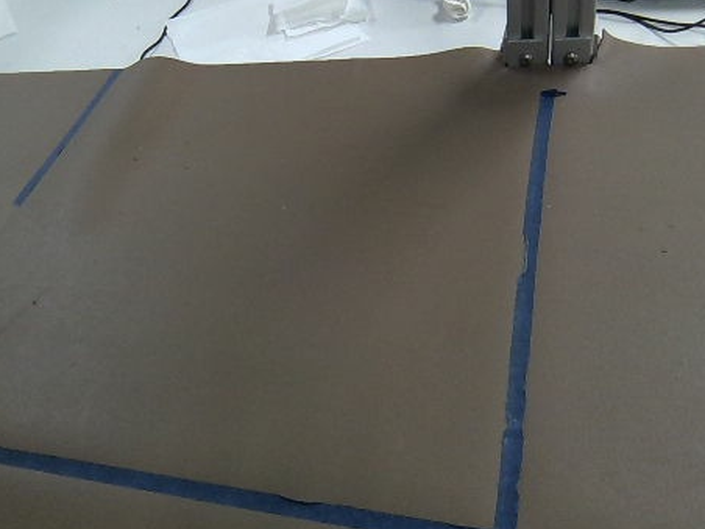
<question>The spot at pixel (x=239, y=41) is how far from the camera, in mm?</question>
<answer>901 mm</answer>
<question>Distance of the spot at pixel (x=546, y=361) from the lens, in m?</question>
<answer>0.382 m</answer>
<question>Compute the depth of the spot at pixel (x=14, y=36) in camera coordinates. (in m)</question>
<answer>1.034 m</answer>
